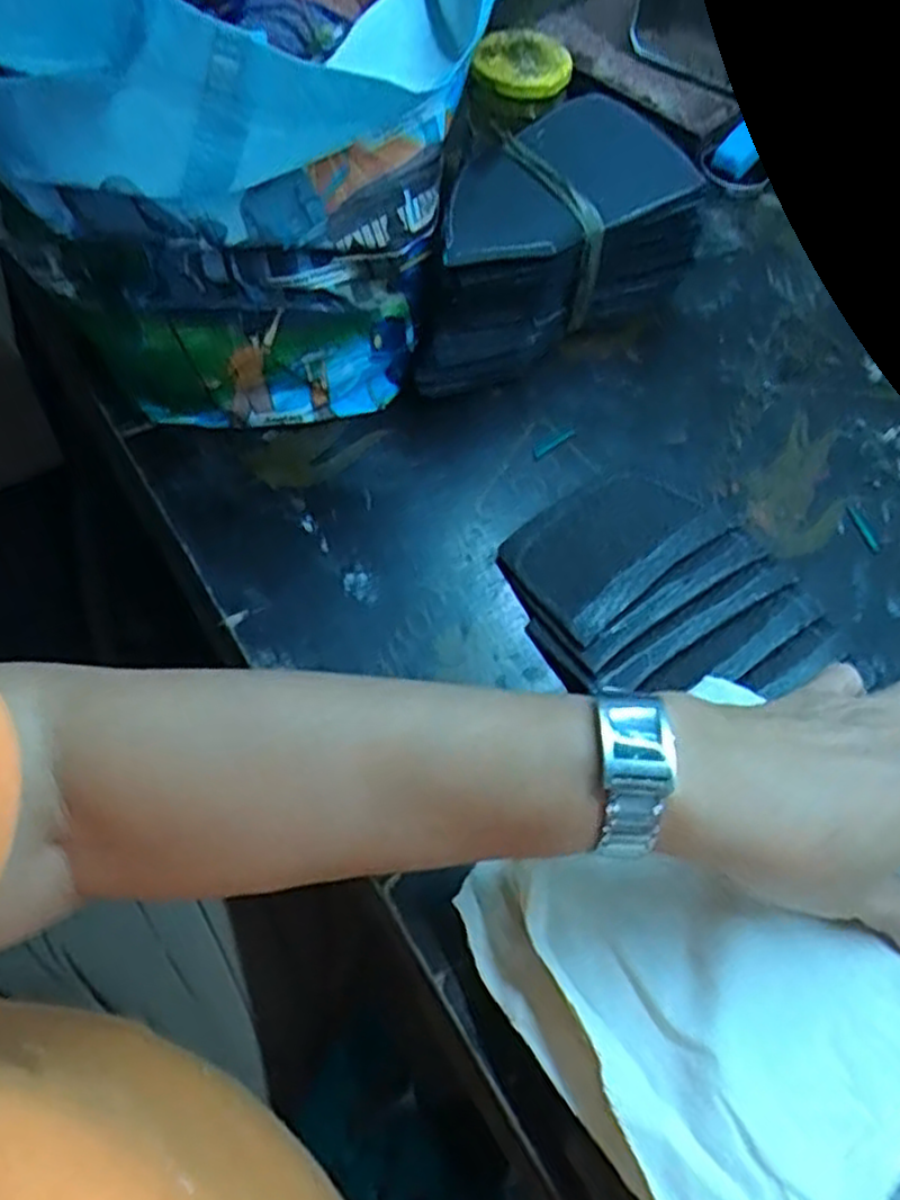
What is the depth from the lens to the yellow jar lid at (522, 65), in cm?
47.5
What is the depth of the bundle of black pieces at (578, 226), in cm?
48.1
